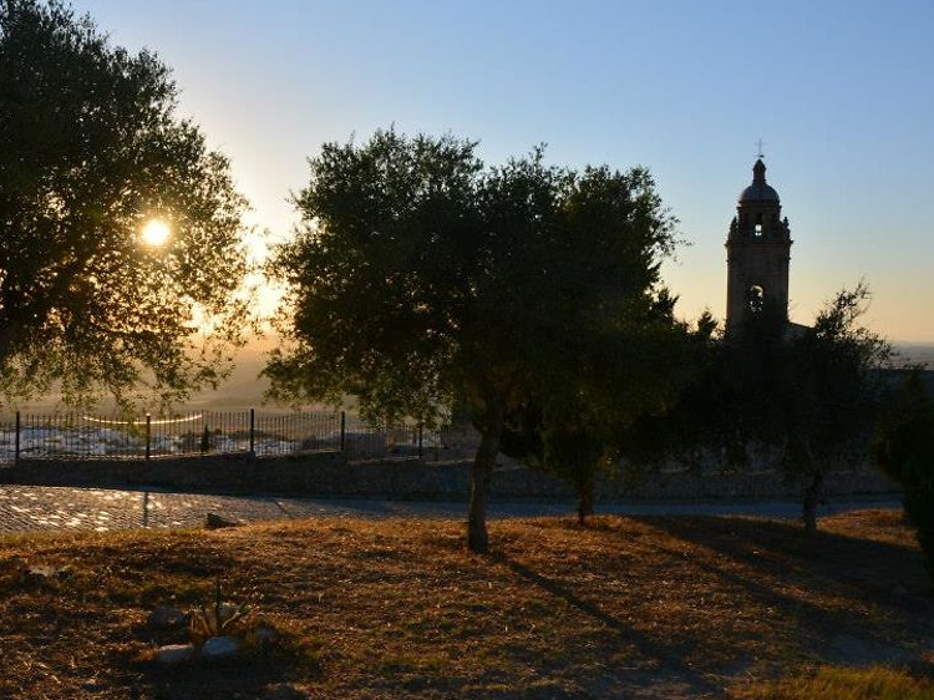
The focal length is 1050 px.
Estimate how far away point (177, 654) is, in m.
10.289
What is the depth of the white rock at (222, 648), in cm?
1047.7
